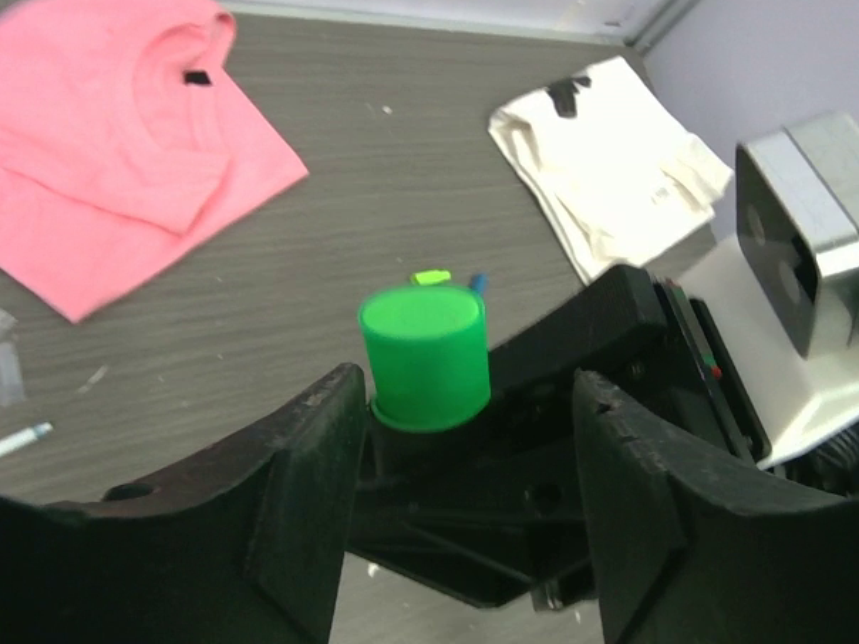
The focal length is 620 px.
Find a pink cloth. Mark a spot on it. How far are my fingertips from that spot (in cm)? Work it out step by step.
Where the fingertips would meet: at (467, 380), depth: about 14.9 cm
Pink cloth: at (88, 132), depth: about 46.0 cm
Forward = object depth - fingertip depth = 46.0 - 14.9 = 31.1 cm
Right of the fingertips: about -29.1 cm
Down from the fingertips: about -14.9 cm
Distance = sqrt(forward^2 + right^2 + down^2) = sqrt(31.1^2 + (-29.1)^2 + (-14.9)^2) = 45.1 cm
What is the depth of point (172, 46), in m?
0.508
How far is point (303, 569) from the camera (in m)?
0.096
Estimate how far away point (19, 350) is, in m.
0.410
